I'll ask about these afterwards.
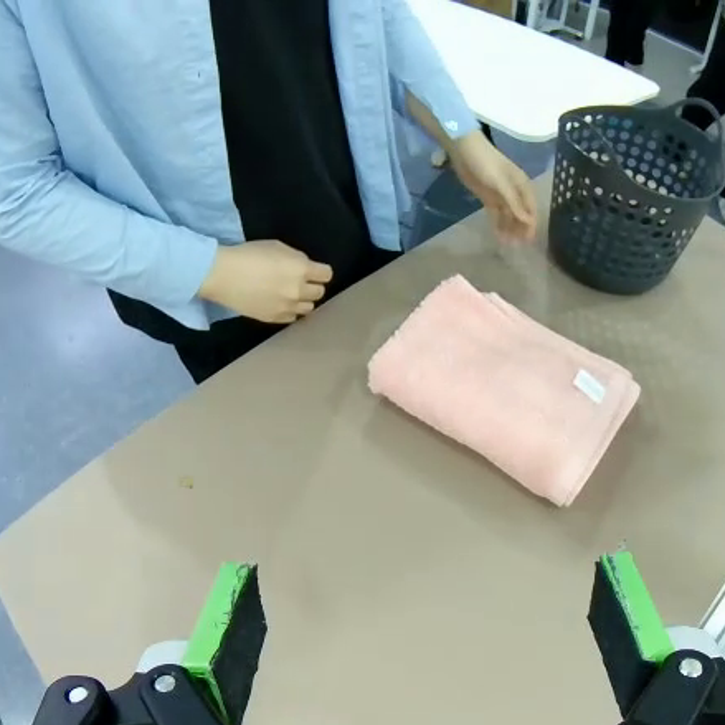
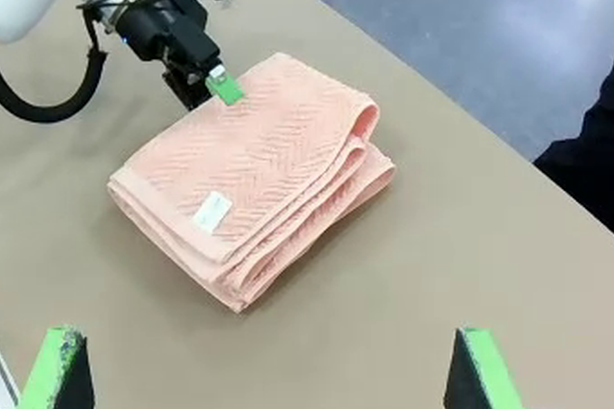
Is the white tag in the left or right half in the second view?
left
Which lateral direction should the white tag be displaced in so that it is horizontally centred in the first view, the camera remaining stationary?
left
